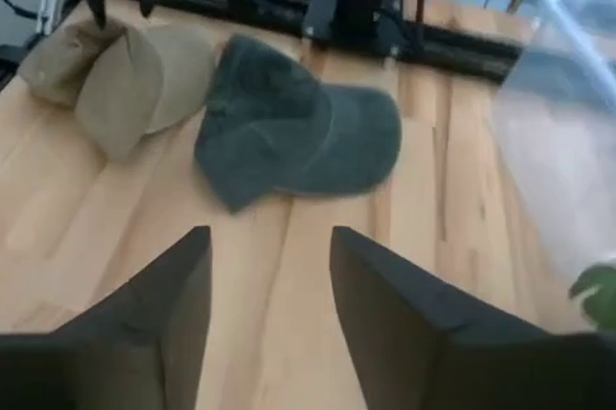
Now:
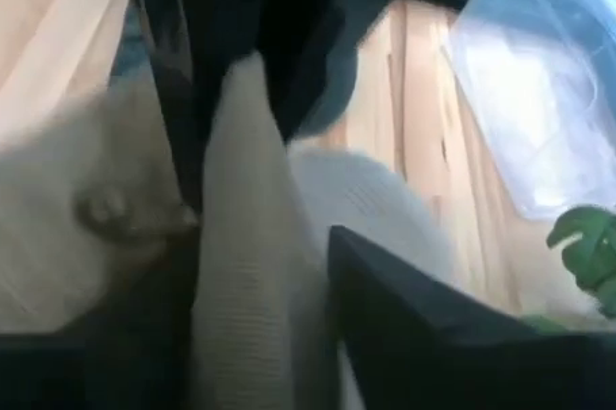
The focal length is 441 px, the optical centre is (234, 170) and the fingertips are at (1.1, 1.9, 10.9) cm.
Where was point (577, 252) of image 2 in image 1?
[596, 303]
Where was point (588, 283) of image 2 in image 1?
[610, 328]
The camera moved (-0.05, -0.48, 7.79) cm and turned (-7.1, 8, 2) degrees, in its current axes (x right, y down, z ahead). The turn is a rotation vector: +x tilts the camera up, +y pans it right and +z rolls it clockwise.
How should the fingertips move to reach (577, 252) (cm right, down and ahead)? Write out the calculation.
Same point in image 1: (596, 303)
Lens distortion: small
Without the rotation = (596, 303) rotated by (7.1, -8, -2) degrees = (498, 226)
Shift in x = 498 - 577 = -79 px
Pixels from centre = 498 - 234 = 264 px
Depth = (focal length * move right - pixels from centre * move ahead) / shift = (441 * (-0.05) - 264 * 7.79) / (-79) = (-22.05 - 2056.56) / (-79) = -2078.61 / (-79) = 26.3 cm
Right of the camera: about 20.8 cm
Down from the camera: about 5.0 cm
Offset = (right, down, depth) - fingertips = (20.8, 5.0, 26.3) - (1.1, 1.9, 10.9) = (19.7, 3.1, 15.4) cm
Between the fingers? no
